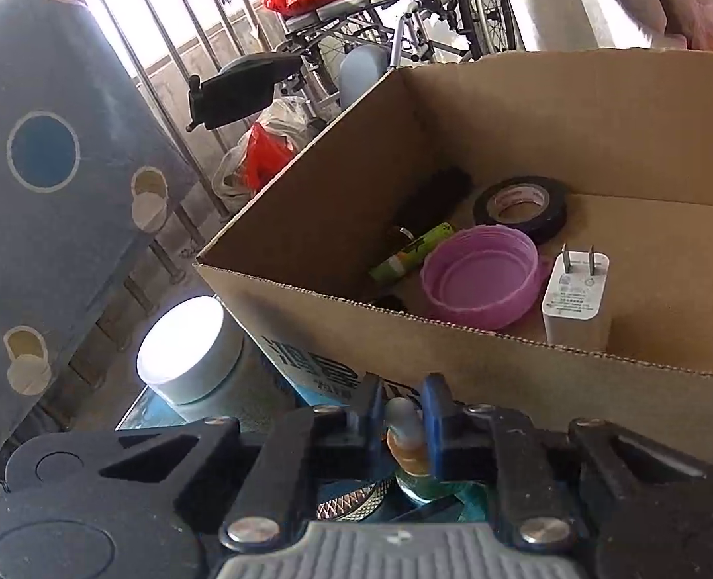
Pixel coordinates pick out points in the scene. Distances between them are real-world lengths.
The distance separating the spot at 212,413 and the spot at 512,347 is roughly 13.7 centimetres.
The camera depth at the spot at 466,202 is 38.7 centimetres.
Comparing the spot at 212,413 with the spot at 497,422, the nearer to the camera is the spot at 497,422.
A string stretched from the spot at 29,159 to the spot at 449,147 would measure 119.5 centimetres.
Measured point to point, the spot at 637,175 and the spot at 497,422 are 29.2 centimetres apart.
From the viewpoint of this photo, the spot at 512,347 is 14.3 centimetres away.
